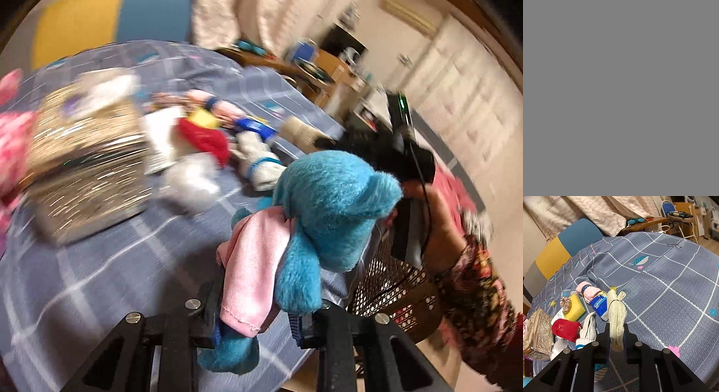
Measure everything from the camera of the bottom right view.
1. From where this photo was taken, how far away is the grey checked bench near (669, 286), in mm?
207 mm.
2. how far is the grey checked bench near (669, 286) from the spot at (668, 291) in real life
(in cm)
1.6 cm.
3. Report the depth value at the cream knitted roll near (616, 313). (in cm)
11.8 cm.
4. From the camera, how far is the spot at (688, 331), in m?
0.126 m.
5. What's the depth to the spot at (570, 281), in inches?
19.2 in.
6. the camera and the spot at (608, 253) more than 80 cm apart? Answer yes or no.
No.
